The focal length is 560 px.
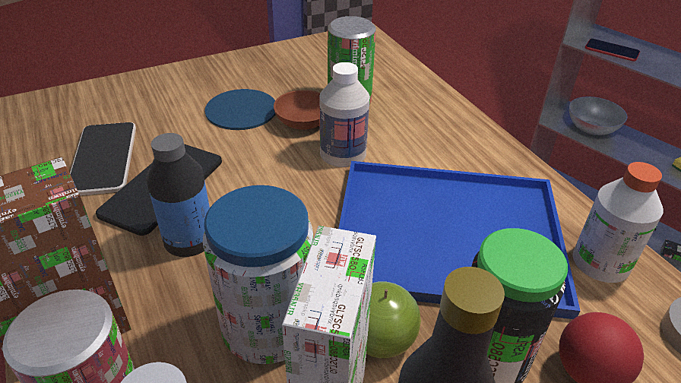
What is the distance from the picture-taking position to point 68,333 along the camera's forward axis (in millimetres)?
400

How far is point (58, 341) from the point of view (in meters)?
0.395

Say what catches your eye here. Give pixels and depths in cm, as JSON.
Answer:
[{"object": "bottle", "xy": [178, 195], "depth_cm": 54.7}, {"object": "phone", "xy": [103, 158], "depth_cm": 71.7}, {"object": "jar", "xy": [255, 266], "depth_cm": 42.0}, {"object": "bowl", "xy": [299, 109], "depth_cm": 81.6}]

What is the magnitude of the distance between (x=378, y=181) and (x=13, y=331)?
16.81 inches

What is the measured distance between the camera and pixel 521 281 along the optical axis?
40.7 centimetres

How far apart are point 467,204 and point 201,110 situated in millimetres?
408

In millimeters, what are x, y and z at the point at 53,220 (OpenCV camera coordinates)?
(-215, 22, 420)

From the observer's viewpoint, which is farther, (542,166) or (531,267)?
(542,166)

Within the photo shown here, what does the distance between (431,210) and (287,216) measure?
0.265m

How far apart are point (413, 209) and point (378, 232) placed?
5.9 centimetres

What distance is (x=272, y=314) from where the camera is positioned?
45.6 centimetres

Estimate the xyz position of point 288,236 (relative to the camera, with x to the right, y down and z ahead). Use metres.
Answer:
(-0.040, 0.034, 0.427)

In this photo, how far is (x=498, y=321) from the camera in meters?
0.427

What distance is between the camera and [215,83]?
877 mm

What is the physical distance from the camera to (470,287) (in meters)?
0.284

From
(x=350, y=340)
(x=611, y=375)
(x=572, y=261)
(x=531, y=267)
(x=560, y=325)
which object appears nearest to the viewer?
(x=350, y=340)

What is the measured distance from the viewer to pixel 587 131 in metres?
1.863

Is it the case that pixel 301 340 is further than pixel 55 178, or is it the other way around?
pixel 55 178
